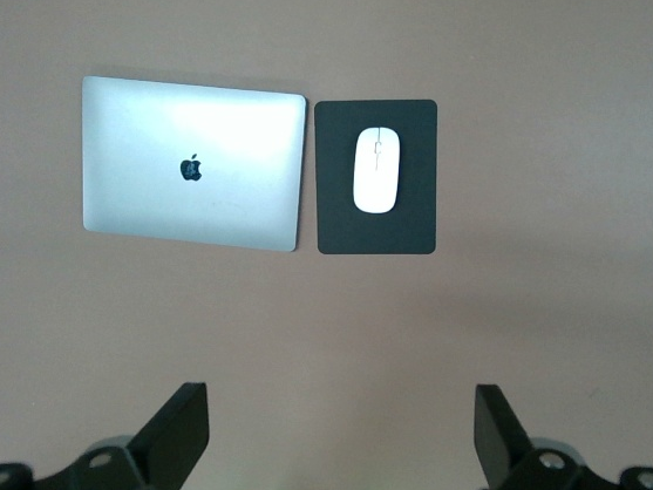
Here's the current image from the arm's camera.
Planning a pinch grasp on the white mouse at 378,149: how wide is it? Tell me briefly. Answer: 2.3 in, roughly.
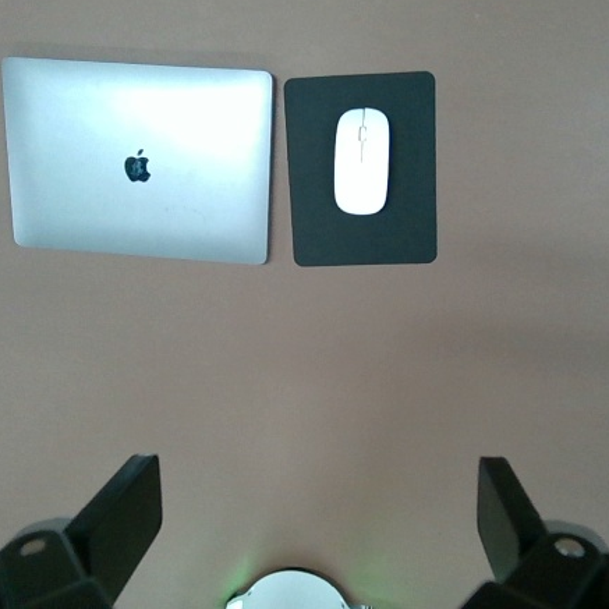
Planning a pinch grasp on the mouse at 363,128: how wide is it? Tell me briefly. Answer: 2.3 in, roughly.
